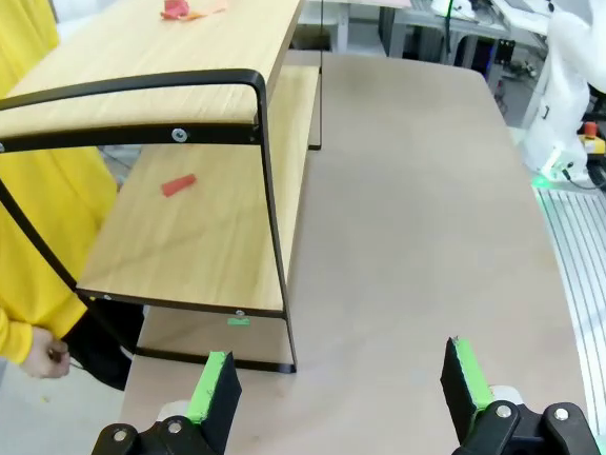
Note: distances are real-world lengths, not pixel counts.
Please compute the straight-line distance between point (x=400, y=295) and point (x=178, y=345).
=> approx. 29.3 cm
Checking: how far is point (x=279, y=1) from my camera right now?
=> approx. 25.4 cm
Give me the depth of point (x=598, y=135).
=> approx. 84.5 cm
how far away is point (x=598, y=135) from point (x=279, y=1)
=> approx. 105.7 cm
Which one is closer to the lens, point (x=400, y=295) or point (x=88, y=223), in this image?
=> point (x=400, y=295)
Measure how far point (x=134, y=15) and point (x=88, y=223) are from each other.
=> approx. 42.4 cm
Which of point (x=178, y=345) and point (x=134, y=15) is at the front, depth-wise?
=> point (x=134, y=15)
Work out how far point (x=45, y=180) is from the camera's viewpoint.
=> approx. 46.8 cm
